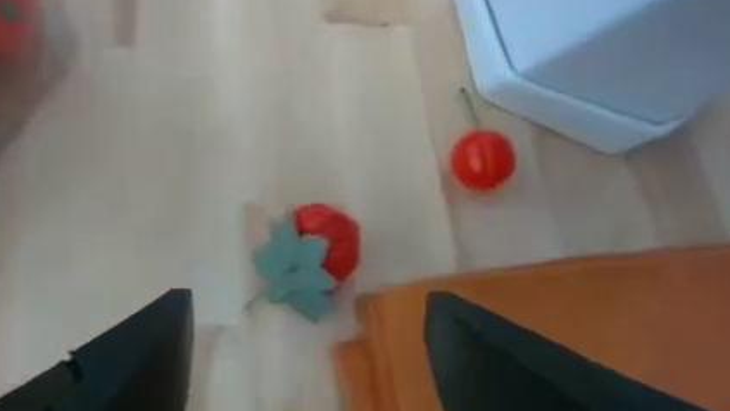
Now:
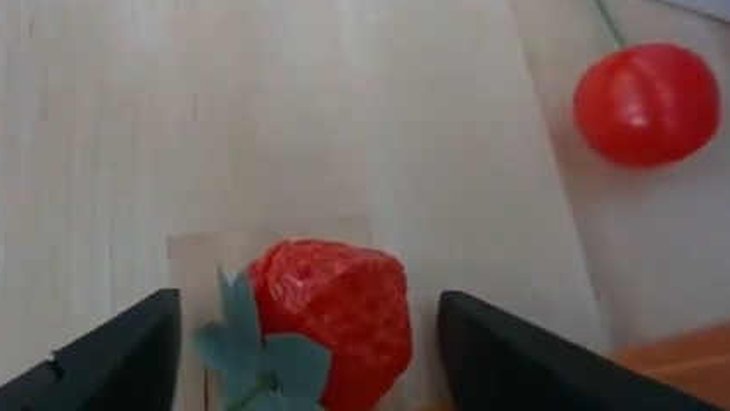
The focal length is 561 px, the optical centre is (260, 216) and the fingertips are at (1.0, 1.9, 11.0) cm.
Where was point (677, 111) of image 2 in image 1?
[493, 164]
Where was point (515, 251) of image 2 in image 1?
[416, 223]
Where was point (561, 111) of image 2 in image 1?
[445, 159]
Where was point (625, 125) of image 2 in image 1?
[471, 169]
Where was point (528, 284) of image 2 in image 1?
[421, 239]
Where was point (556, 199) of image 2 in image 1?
[439, 202]
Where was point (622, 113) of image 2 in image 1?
[470, 163]
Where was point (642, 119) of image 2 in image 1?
[478, 167]
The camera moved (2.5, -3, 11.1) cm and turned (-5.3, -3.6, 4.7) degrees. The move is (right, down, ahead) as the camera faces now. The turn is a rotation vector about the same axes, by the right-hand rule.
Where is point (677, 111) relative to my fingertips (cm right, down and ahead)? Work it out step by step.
Match in image 1: (493, 164)
Lens distortion: small
Corrected for the turn = (493, 164) rotated by (5.3, 3.6, -4.7) degrees = (532, 87)
Parallax in x = 532 - 677 = -145 px
Pixels from centre = 532 - 260 = 272 px
Depth = (focal length × move right - pixels from centre × move ahead) / parallax = (561 × 2.5 - 272 × 11.1) / (-145) = (1402.5 - 3019.2) / (-145) = -1616.7 / (-145) = 11.1 cm
Right of the camera = (x - centre x) × depth / focal length = (677 - 260) × 11.1 / 561 = 8.3 cm
Down from the camera = (y - centre y) × depth / focal length = (111 - 216) × 11.1 / 561 = -2.1 cm
Offset = (right, down, depth) - fingertips = (8.3, -2.1, 11.1) - (1.0, 1.9, 11.0) = (7.3, -4.0, 0.1) cm
Would closing now pinch that exact spot? no
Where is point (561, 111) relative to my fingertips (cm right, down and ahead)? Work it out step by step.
Match in image 1: (445, 159)
Lens distortion: small
Corrected for the turn = (445, 159) rotated by (5.3, 3.6, -4.7) degrees = (480, 87)
Parallax in x = 480 - 561 = -81 px
Pixels from centre = 480 - 260 = 220 px
Depth = (focal length × move right - pixels from centre × move ahead) / parallax = (561 × 2.5 - 220 × 11.1) / (-81) = (1402.5 - 2442) / (-81) = -1039.5 / (-81) = 12.8 cm
Right of the camera = (x - centre x) × depth / focal length = (561 - 260) × 12.8 / 561 = 6.9 cm
Down from the camera = (y - centre y) × depth / focal length = (111 - 216) × 12.8 / 561 = -2.4 cm
Offset = (right, down, depth) - fingertips = (6.9, -2.4, 12.8) - (1.0, 1.9, 11.0) = (5.9, -4.3, 1.8) cm
Would closing now pinch that exact spot? no
